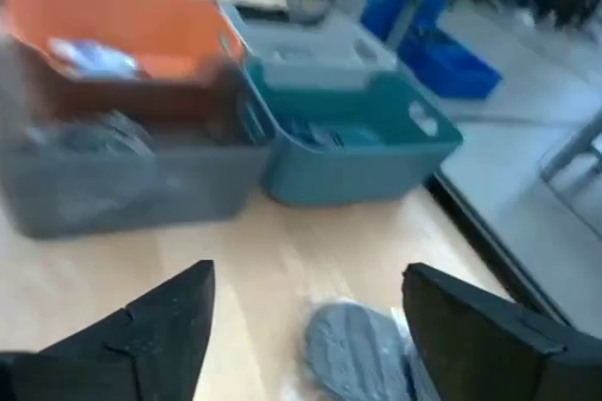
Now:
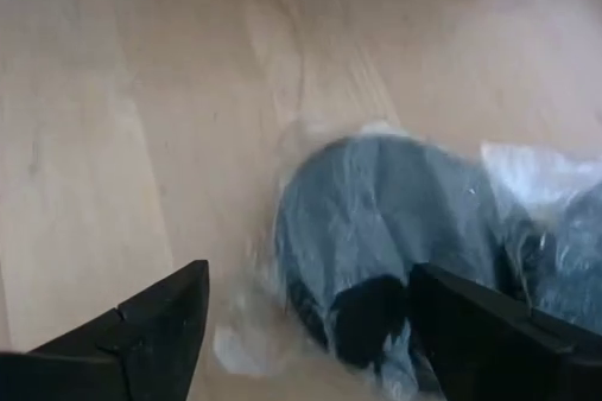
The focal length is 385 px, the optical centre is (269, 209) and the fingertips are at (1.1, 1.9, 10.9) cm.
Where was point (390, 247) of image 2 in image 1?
[357, 353]
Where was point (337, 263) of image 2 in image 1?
[332, 358]
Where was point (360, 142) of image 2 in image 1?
[336, 306]
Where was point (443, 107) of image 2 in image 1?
[373, 289]
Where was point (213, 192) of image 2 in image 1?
[270, 328]
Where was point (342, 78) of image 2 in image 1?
[325, 276]
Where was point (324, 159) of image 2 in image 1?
[321, 313]
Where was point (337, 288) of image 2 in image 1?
[335, 374]
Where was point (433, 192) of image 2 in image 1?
[371, 329]
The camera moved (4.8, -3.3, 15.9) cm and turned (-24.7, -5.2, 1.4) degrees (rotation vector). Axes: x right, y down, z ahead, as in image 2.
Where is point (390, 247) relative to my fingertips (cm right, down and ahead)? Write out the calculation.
Same point in image 1: (357, 353)
Lens distortion: small
Corrected for the turn = (357, 353) rotated by (24.7, 5.2, -1.4) degrees = (390, 179)
Shift in y = 179 - 247 = -68 px
Pixels from centre = 179 - 209 = -30 px
Depth = (focal length × move down - pixels from centre × move ahead) / shift = (385 × (-3.3) - (-30) × 15.9) / (-68) = (-1270.5 - (-477)) / (-68) = -793.5 / (-68) = 11.7 cm
Right of the camera = (x - centre x) × depth / focal length = (390 - 269) × 11.7 / 385 = 3.7 cm
Down from the camera = (y - centre y) × depth / focal length = (247 - 209) × 11.7 / 385 = 1.2 cm
From the fingertips = (right, down, depth) - fingertips = (3.7, 1.2, 11.7) - (1.1, 1.9, 10.9) = (2.6, -0.7, 0.8) cm
If I closed now, would that point be between the fingertips? maybe
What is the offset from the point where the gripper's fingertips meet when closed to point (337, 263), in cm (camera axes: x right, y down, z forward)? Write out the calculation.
Same point in image 1: (332, 358)
Lens distortion: small
Corrected for the turn = (332, 358) rotated by (24.7, 5.2, -1.4) degrees = (365, 184)
Shift in y = 184 - 263 = -79 px
Pixels from centre = 184 - 209 = -25 px
Depth = (focal length × move down - pixels from centre × move ahead) / shift = (385 × (-3.3) - (-25) × 15.9) / (-79) = (-1270.5 - (-397.5)) / (-79) = -873 / (-79) = 11.1 cm
Right of the camera = (x - centre x) × depth / focal length = (337 - 269) × 11.1 / 385 = 2.0 cm
Down from the camera = (y - centre y) × depth / focal length = (263 - 209) × 11.1 / 385 = 1.6 cm
From the fingertips = (right, down, depth) - fingertips = (2.0, 1.6, 11.1) - (1.1, 1.9, 10.9) = (0.9, -0.3, 0.2) cm
If I closed now, would that point be between the fingertips? yes
